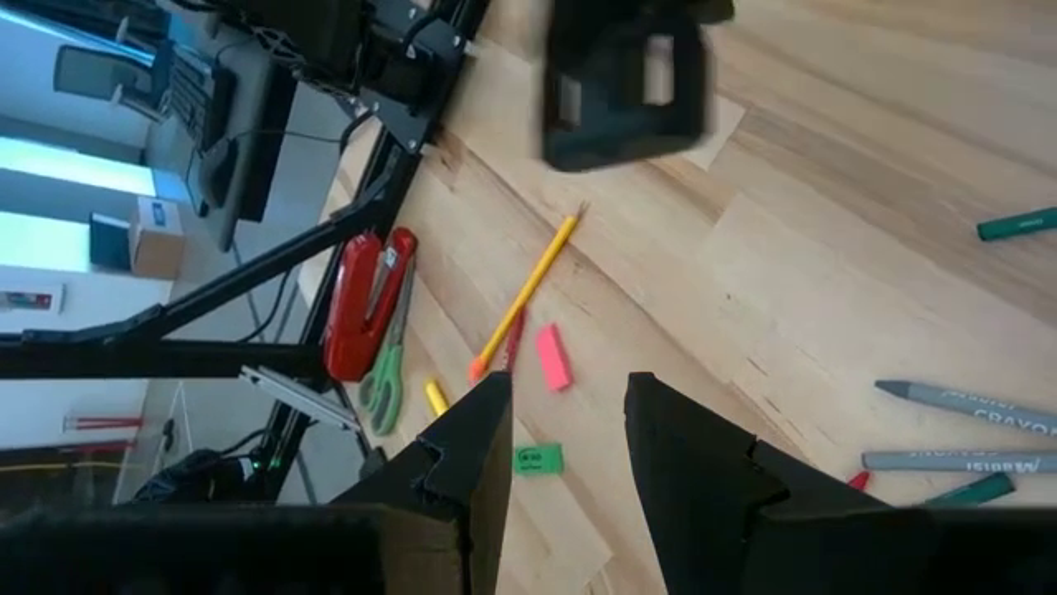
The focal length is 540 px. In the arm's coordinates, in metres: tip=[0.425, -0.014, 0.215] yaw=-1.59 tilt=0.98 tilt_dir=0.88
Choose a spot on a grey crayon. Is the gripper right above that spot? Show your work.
Grey crayon: pixel (988, 410)
Going straight down, the gripper lands at: (893, 397)
Error right in the picture ≈ 0.033 m
Error up in the picture ≈ -0.005 m
Picture right, in the arm's axes = (cos(yaw), sin(yaw)) = (cos(-1.59), sin(-1.59)) = (-0.019, -1.000)
Picture up, in the arm's axes = (-sin(yaw), cos(yaw)) = (1.000, -0.019)
Move = error right × picture right + error up × picture up = 0.033 × (-0.019, -1.000) + (-0.005) × (1.000, -0.019) = (-0.006, -0.033) m
New position = tip + move = (0.425, -0.014) + (-0.006, -0.033) = (0.419, -0.047) m
Distance to move = √((-0.006)² + (-0.033)²) = 0.034 m
Lined up (within 0.02 m)? 0.034 ≥ 0.02, so no
